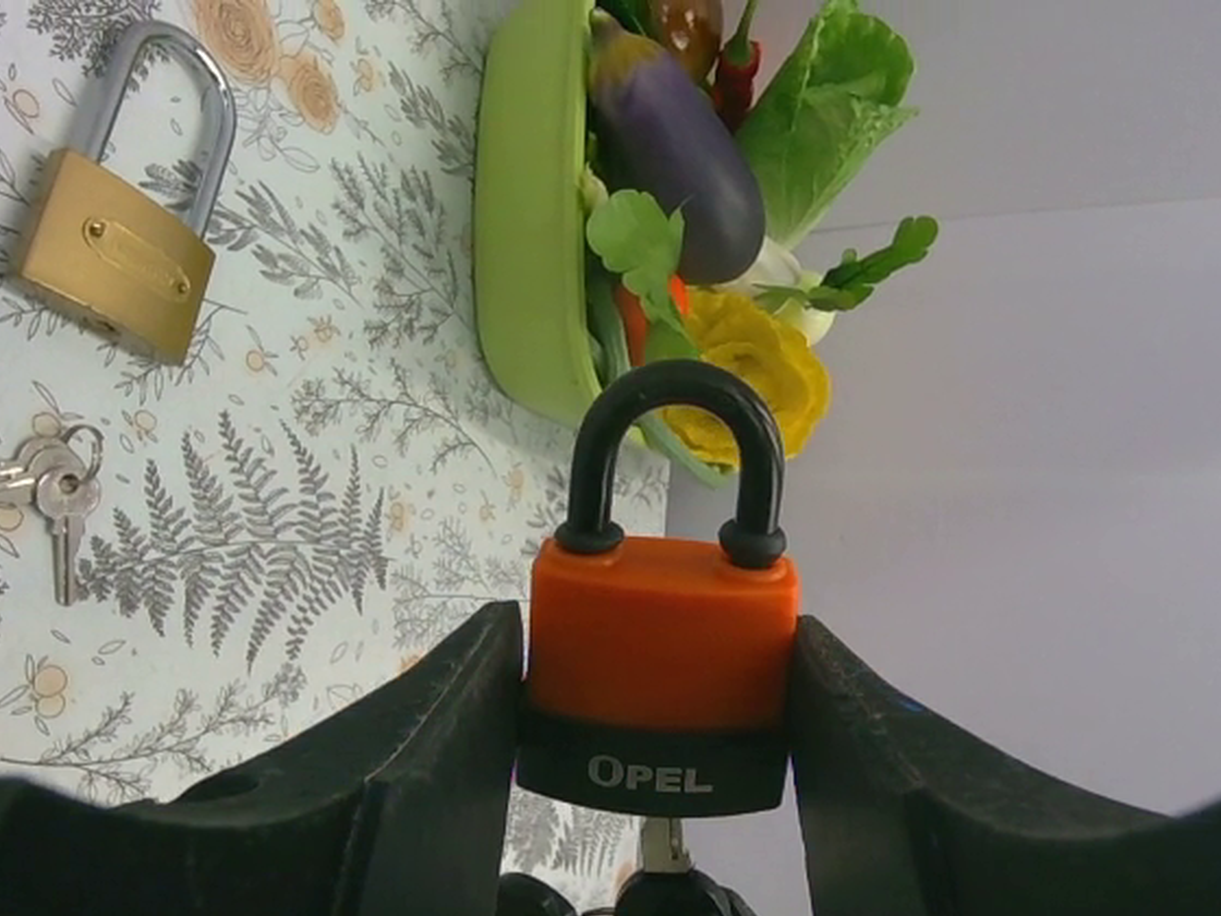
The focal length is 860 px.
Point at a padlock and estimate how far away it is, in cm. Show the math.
Pixel: (101, 256)
Edges: (50, 153), (211, 209)
Size in pixels = sqrt((211 - 50)^2 + (209 - 153)^2) = 170 px
Actual size ≈ 5.5 cm
Distance from the camera = focal length * actual size / size in pixels = 860 * 5.5 / 170 = 27.8 cm
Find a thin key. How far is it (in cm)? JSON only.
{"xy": [66, 496], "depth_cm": 26.4}
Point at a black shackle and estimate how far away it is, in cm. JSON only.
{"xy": [668, 382], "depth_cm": 12.4}
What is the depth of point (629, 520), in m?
0.69
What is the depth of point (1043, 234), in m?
0.74
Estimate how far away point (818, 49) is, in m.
0.49
